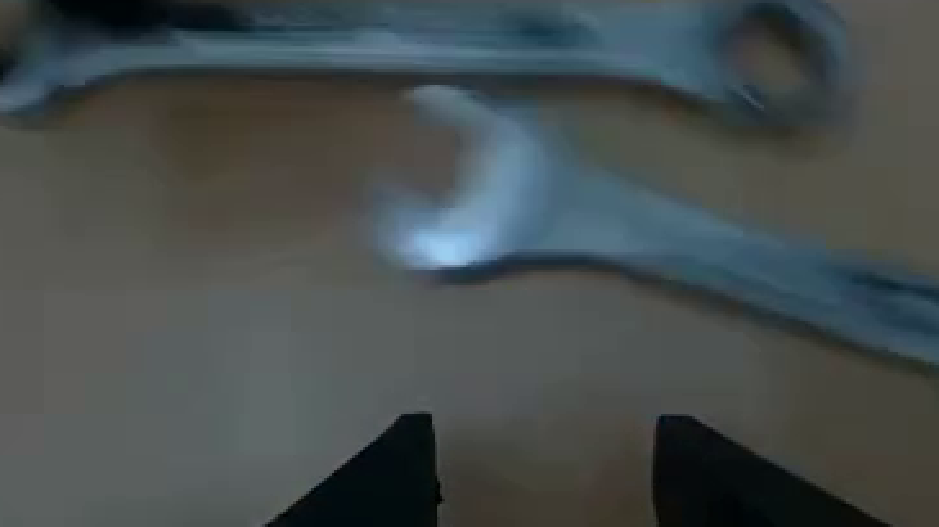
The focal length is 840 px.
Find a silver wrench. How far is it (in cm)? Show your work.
Location: (665, 42)
Endpoints: (22, 36), (845, 65)
Size in pixels = sqrt((845 - 22)**2 + (65 - 36)**2) = 824 px
Actual size ~ 13.3 cm
Distance from the camera = focal length * actual size / size in pixels = 840 * 13.3 / 824 = 13.6 cm
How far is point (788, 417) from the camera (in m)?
0.120
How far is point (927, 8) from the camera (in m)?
0.134
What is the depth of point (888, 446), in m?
0.119
